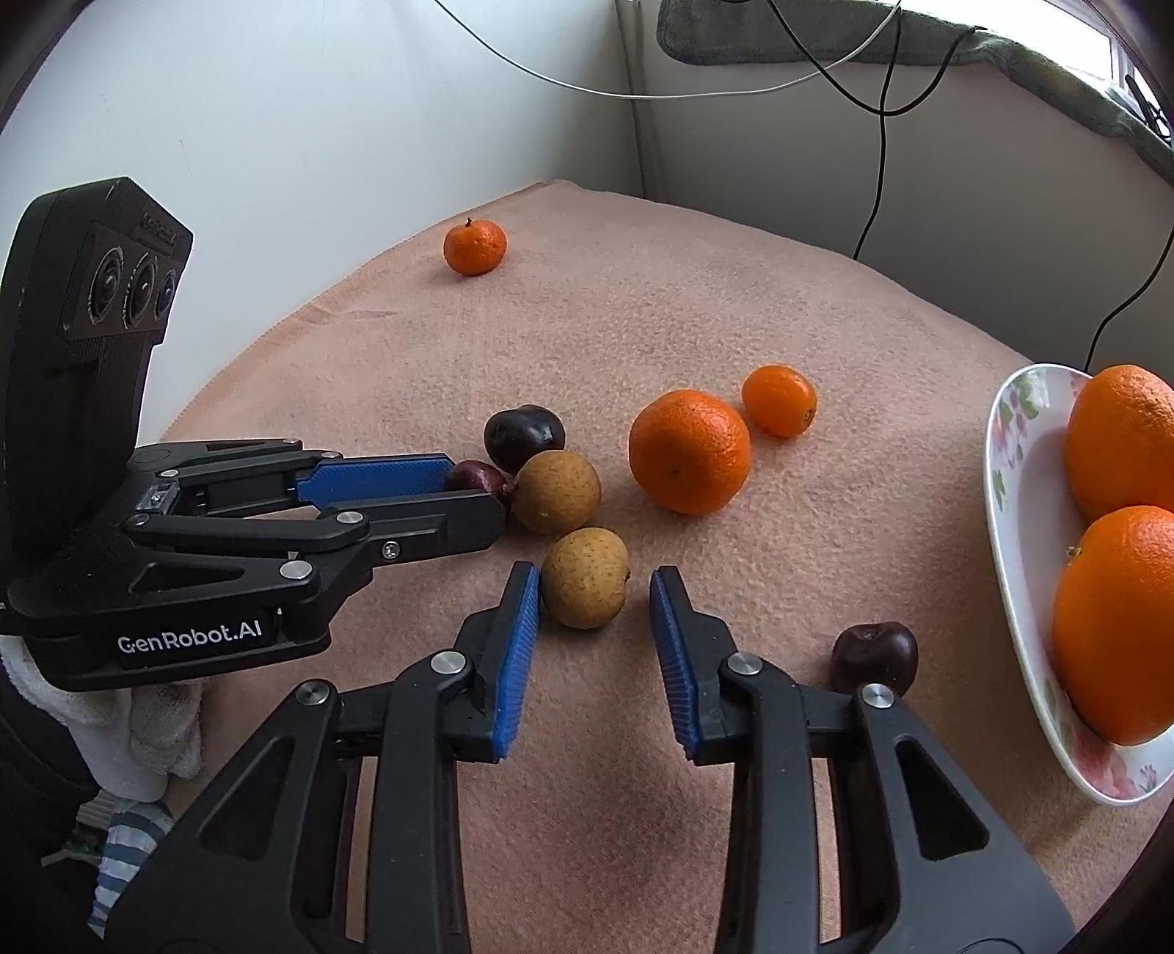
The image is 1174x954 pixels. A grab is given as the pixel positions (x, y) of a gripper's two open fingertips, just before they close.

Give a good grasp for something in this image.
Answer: [[707, 359], [856, 468]]

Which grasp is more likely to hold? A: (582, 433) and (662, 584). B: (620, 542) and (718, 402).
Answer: B

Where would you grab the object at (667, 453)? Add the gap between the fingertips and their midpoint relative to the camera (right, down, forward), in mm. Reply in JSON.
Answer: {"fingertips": [[609, 444], [777, 498]], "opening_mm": 57, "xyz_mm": [32, 2, 139]}

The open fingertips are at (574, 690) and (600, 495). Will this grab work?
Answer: No

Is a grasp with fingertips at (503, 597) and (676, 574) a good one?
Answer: Yes

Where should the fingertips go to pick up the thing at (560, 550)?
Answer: [[509, 613], [666, 550]]

